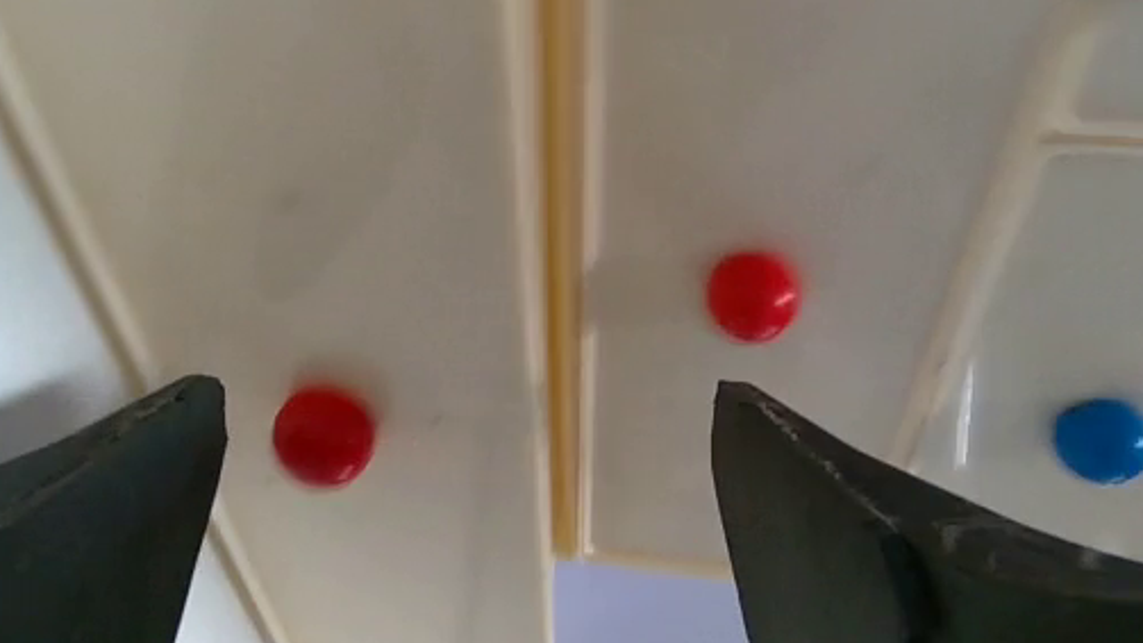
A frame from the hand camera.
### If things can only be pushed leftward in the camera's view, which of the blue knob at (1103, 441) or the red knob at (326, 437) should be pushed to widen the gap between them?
the red knob

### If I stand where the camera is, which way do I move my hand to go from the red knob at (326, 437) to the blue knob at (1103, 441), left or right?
right

